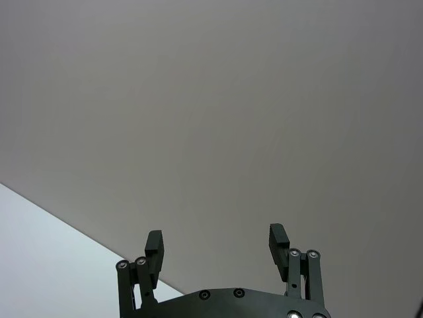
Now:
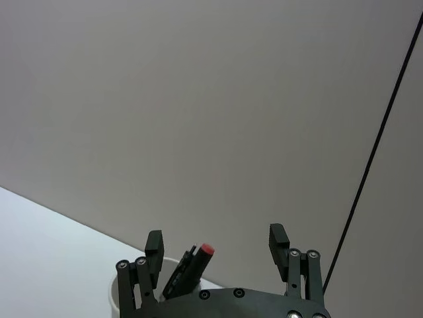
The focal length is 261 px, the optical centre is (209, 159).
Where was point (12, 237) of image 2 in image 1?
[41, 263]
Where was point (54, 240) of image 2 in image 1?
[82, 269]
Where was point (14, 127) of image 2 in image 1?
[51, 146]
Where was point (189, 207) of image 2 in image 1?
[230, 246]
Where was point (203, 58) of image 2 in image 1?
[254, 77]
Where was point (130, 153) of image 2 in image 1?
[166, 180]
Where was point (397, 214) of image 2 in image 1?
out of view
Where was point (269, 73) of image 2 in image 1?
[338, 96]
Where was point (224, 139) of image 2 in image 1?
[276, 171]
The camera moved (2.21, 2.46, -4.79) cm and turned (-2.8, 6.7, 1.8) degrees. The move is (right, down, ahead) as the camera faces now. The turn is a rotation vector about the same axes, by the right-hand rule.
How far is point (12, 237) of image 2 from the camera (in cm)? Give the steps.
Same point in image 1: (41, 263)
Lens distortion: small
With the camera's turn undone = (41, 263) rotated by (2.8, -6.7, -1.8) degrees = (2, 263)
Disparity in y = 263 - 237 = 26 px
Pixels from centre = 263 - 159 = 104 px
Depth = (focal length * move down - pixels from centre * move ahead) / disparity = (261 * 2.46 - 104 * (-4.79)) / 26 = (642.06 - (-498.16)) / 26 = 1140.22 / 26 = 43.9 cm
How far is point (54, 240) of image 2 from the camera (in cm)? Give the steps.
Same point in image 1: (82, 269)
Lens distortion: small
With the camera's turn undone = (82, 269) rotated by (2.8, -6.7, -1.8) degrees = (49, 266)
Disparity in y = 266 - 240 = 26 px
Pixels from centre = 266 - 159 = 107 px
Depth = (focal length * move down - pixels from centre * move ahead) / disparity = (261 * 2.46 - 107 * (-4.79)) / 26 = (642.06 - (-512.53)) / 26 = 1154.59 / 26 = 44.4 cm
